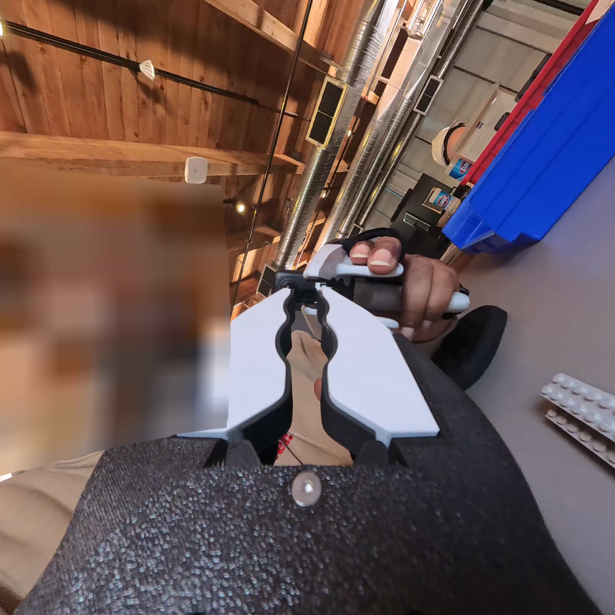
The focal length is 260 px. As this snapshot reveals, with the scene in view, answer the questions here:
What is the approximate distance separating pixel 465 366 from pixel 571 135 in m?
0.302

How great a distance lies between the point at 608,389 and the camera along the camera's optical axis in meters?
0.129

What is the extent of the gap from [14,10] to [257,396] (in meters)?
2.732

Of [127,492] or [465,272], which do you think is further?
[465,272]

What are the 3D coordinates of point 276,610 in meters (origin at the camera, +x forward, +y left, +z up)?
(0.037, 0.004, -0.043)

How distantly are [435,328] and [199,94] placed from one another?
11.004ft

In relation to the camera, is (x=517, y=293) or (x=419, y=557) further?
(x=517, y=293)

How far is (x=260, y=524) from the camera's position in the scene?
0.147ft

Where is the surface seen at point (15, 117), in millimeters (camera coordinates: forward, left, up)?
(1694, 1915, 1248)

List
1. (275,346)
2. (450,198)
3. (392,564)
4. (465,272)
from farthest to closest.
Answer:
(450,198) > (465,272) > (275,346) > (392,564)

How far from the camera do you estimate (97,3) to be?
66.47 inches

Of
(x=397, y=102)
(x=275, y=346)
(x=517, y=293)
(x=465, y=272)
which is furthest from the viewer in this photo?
(x=397, y=102)

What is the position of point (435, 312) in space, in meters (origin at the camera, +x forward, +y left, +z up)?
(0.199, -0.099, -0.004)

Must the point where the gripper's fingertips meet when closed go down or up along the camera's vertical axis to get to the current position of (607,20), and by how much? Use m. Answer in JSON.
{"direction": "up", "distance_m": 0.298}

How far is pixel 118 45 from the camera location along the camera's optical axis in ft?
6.182

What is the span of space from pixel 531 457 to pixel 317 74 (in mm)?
4813

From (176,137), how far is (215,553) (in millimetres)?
3393

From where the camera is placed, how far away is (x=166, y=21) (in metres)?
2.016

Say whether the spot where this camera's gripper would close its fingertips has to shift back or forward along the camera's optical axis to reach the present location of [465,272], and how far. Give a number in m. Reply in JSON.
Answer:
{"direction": "forward", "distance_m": 0.440}

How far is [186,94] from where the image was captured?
245.7 cm

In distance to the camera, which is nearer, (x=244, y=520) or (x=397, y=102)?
(x=244, y=520)

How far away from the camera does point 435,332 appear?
231 millimetres

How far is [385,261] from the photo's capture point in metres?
0.155

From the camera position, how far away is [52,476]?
0.256 m

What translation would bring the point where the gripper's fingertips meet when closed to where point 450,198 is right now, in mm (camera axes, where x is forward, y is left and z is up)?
(1361, -835, 628)

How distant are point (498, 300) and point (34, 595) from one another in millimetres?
401

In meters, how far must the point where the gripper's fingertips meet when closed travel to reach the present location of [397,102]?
6.433
